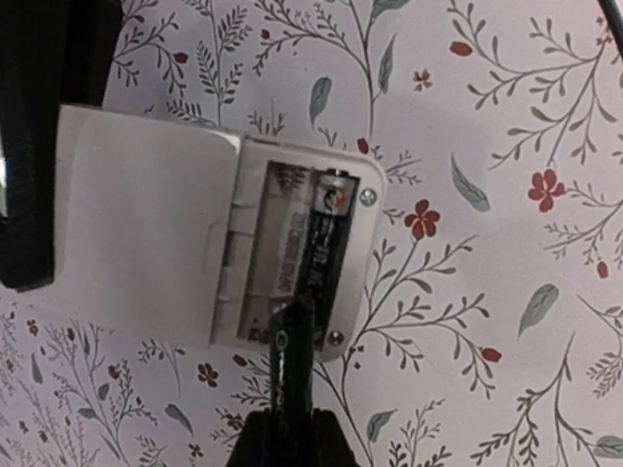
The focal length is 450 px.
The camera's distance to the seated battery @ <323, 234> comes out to 4.1 in.
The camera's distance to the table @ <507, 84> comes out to 7.8 in.
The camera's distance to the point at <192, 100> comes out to 10.4 in.
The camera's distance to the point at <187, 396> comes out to 11.6 in.
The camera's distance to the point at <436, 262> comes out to 8.7 in.
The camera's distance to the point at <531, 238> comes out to 8.0 in.
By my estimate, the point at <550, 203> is 7.8 in from the camera.
